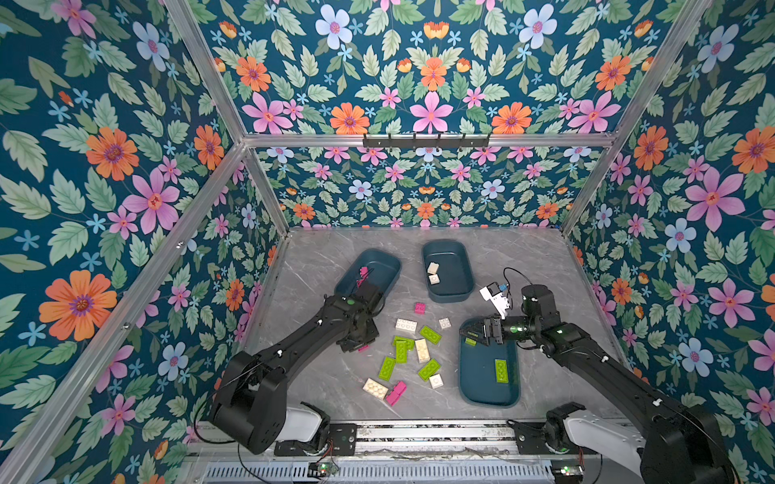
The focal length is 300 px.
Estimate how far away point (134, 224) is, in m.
0.610
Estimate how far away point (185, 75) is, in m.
0.739
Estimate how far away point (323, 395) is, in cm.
82.4
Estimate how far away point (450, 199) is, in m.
1.155
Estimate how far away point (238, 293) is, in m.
0.965
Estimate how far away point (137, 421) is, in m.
0.617
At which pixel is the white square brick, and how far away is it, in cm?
(433, 267), 108.0 cm
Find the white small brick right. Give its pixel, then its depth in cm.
(445, 323), 94.8 cm
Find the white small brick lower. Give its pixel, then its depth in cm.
(436, 381), 84.0 cm
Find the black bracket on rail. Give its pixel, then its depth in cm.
(389, 142), 93.4 cm
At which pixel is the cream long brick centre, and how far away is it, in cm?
(422, 349), 89.7 cm
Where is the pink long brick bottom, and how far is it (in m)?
(393, 397), 0.797 m
